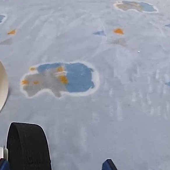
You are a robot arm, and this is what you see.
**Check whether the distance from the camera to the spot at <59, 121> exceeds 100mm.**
Yes.

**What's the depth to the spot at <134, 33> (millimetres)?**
256mm.

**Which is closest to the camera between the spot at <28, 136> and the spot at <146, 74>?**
The spot at <28, 136>.

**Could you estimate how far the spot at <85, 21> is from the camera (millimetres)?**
280mm.

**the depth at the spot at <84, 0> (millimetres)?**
338mm.

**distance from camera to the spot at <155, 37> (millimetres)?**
251mm.

